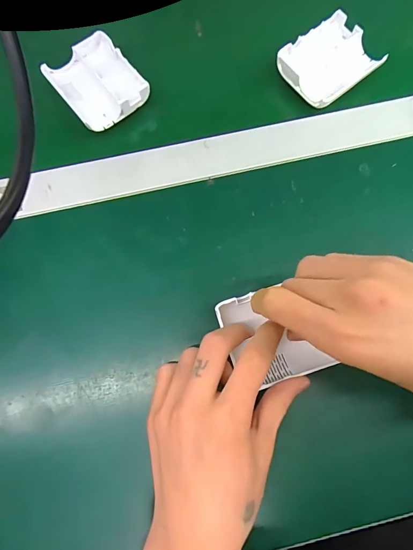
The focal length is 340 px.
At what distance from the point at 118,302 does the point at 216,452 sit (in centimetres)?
14.7

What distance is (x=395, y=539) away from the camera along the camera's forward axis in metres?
0.23

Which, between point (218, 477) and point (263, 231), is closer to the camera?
point (218, 477)

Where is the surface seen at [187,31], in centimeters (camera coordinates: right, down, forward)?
(-2.0, -25.1, 35.0)

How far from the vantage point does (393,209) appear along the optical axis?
1.006 feet

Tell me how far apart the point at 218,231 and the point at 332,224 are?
0.10 m

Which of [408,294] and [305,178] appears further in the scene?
[305,178]

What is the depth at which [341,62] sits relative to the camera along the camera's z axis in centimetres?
32.2

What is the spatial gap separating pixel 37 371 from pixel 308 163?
0.30m

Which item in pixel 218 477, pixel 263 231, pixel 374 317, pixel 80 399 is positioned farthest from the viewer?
pixel 263 231

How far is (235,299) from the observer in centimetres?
26.1

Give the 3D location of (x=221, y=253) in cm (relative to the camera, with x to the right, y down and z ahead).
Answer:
(1.3, -1.9, 29.9)

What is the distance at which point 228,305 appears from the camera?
0.26m

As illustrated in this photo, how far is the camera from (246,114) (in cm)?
36.8

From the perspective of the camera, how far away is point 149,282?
293mm

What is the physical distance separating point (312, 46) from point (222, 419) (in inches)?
13.16

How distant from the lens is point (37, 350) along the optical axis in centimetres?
28.0

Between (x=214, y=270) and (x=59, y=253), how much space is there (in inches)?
5.30

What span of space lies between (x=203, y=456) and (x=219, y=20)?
40.6cm

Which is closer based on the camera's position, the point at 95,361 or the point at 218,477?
the point at 218,477

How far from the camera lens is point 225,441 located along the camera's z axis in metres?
0.19

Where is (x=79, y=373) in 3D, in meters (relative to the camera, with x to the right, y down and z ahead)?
(-0.102, 0.080, 0.274)

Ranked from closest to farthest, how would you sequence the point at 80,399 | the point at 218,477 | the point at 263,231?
the point at 218,477 < the point at 80,399 < the point at 263,231
